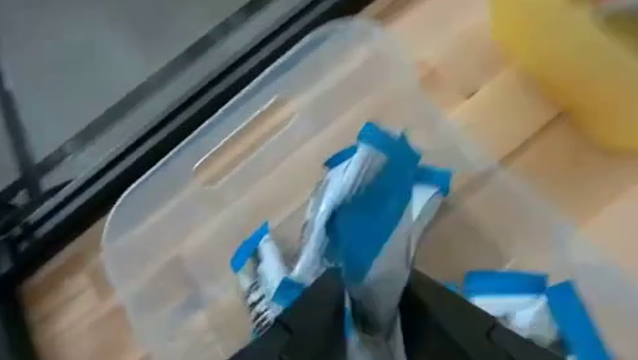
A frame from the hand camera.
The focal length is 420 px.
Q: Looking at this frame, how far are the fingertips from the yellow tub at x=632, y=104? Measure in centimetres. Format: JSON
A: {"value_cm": 13.2}
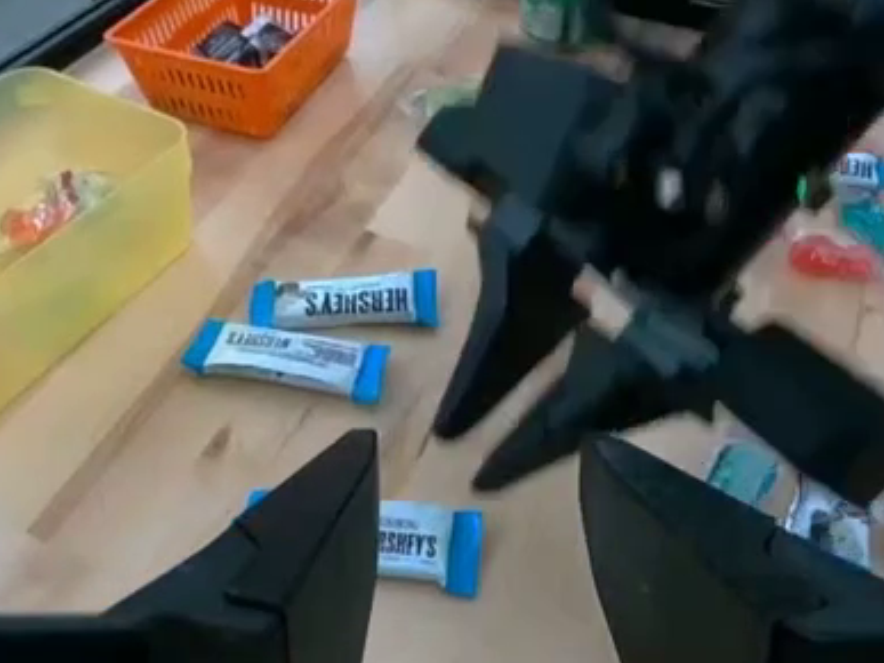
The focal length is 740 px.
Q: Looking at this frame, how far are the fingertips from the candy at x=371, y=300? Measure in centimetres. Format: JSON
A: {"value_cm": 26.0}
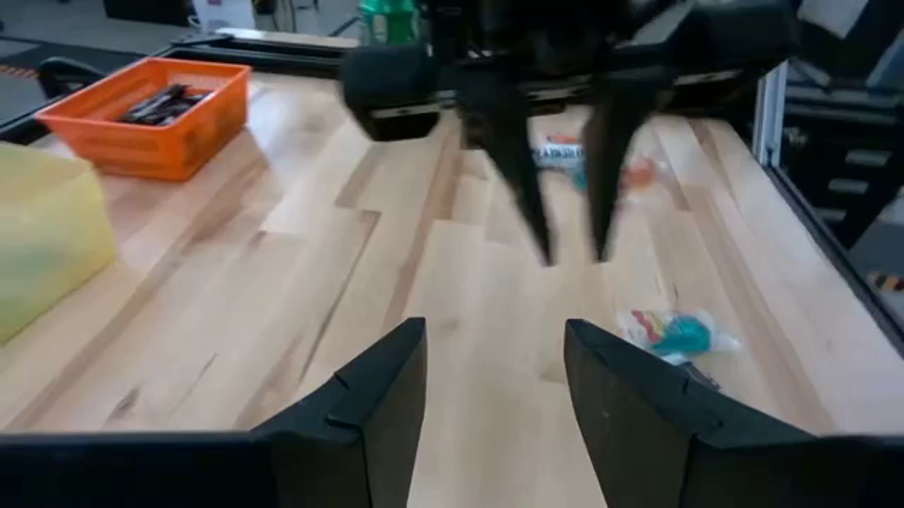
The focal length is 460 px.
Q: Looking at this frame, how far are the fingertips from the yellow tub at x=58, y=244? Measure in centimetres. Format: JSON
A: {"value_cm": 30.7}
